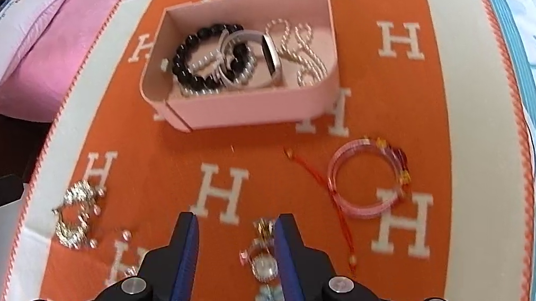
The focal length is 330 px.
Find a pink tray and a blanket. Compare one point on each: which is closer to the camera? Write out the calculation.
Pink tray: pixel (253, 110), depth ≈ 26.8 cm
Blanket: pixel (422, 110), depth ≈ 23.9 cm
Depths: 23.9 < 26.8
Answer: blanket
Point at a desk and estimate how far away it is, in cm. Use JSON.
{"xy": [454, 78], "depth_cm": 23.8}
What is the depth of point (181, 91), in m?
0.327
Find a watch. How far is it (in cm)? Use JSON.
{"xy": [271, 57], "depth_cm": 28.5}
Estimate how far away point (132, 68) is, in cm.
38.9
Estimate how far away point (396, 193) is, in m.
0.218
